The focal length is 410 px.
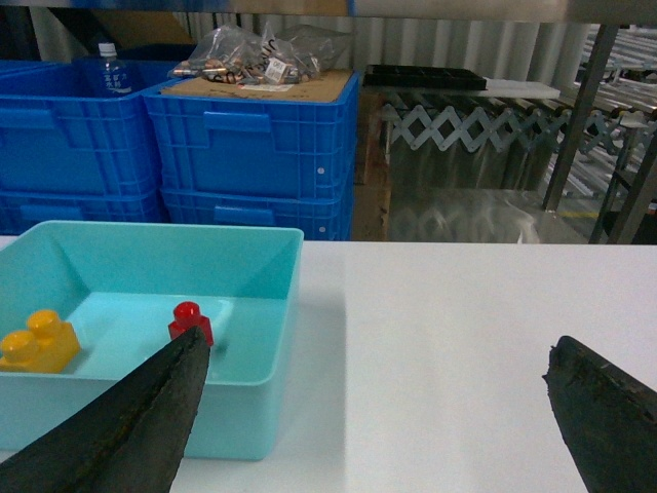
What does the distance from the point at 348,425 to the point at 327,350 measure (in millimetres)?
96

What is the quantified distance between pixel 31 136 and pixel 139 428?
0.739 m

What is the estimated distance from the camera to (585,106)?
1223 millimetres

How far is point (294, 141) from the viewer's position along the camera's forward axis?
2.122 feet

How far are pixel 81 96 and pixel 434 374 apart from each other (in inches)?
39.22

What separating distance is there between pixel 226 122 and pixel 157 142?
0.453 feet

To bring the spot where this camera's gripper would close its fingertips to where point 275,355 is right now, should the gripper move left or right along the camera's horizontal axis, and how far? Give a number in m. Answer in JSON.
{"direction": "left", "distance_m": 0.053}

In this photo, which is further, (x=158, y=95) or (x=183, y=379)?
(x=158, y=95)

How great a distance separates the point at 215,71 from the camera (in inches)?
31.25

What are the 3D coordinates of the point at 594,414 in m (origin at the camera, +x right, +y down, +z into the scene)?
(0.053, 0.033, 0.084)

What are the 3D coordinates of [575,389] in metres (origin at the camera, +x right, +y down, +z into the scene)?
(0.053, 0.029, 0.090)

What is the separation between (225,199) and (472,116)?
111.2cm

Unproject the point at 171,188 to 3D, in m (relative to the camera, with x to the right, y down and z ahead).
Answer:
(-0.280, -0.116, 0.710)

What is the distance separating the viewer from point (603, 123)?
1.504m

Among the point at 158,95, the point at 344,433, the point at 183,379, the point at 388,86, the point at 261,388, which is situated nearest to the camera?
the point at 183,379

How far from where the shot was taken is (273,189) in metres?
0.693

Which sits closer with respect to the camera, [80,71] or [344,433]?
[344,433]

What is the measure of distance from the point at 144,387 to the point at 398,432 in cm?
33.9

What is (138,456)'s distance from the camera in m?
0.073

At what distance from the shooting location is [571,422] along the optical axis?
9.2 cm

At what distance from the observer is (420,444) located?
1.194 ft

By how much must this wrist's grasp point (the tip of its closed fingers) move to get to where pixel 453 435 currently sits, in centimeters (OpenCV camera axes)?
(9.8, 14.0, 27.1)

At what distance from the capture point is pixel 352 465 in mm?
344

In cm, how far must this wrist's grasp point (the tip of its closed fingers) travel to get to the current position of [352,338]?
38.1

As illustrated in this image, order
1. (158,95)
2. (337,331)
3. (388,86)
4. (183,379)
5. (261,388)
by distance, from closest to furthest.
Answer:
1. (183,379)
2. (261,388)
3. (337,331)
4. (158,95)
5. (388,86)

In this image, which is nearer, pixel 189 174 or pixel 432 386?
pixel 432 386

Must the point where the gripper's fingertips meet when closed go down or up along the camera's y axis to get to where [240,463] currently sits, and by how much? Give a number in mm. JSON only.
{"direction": "down", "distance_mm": 149}
